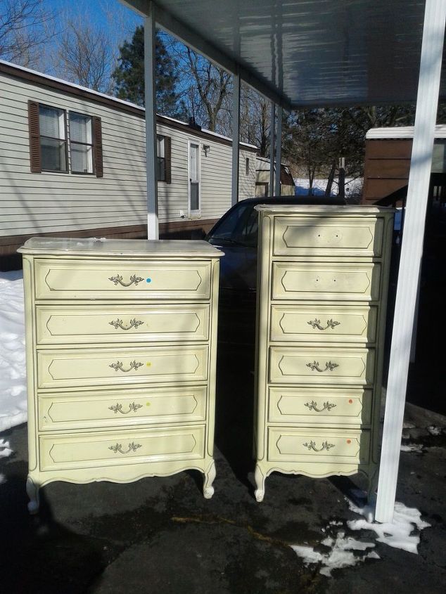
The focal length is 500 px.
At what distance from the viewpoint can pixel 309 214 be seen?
2717 mm

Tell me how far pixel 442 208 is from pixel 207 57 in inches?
200

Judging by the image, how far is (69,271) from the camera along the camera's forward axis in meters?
2.60

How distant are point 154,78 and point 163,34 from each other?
25.1 metres

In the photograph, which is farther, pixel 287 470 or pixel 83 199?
pixel 83 199

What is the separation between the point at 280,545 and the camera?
2.57m

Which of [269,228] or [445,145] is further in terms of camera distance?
[445,145]

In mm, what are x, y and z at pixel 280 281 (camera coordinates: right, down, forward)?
(320, -86, 2795)

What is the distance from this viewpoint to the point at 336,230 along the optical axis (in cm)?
272

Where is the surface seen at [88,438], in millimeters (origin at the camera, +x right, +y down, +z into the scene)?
(-750, 795, 2801)

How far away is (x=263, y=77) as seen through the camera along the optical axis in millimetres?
8508

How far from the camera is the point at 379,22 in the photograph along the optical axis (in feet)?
18.8

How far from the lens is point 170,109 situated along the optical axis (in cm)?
2839

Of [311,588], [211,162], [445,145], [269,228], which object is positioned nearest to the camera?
[311,588]

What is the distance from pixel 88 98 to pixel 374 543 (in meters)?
10.2

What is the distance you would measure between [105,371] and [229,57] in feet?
19.9

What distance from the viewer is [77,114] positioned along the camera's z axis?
34.0ft

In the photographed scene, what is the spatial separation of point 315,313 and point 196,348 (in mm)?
696

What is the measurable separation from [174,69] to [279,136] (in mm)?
20075

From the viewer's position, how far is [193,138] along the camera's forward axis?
49.6ft

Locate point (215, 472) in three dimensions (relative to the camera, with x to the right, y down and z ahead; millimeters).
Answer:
(-46, 1089, 3113)

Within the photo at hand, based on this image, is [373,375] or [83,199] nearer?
[373,375]

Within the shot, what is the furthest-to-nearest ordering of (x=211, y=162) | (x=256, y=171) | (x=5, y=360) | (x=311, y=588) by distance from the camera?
(x=256, y=171), (x=211, y=162), (x=5, y=360), (x=311, y=588)
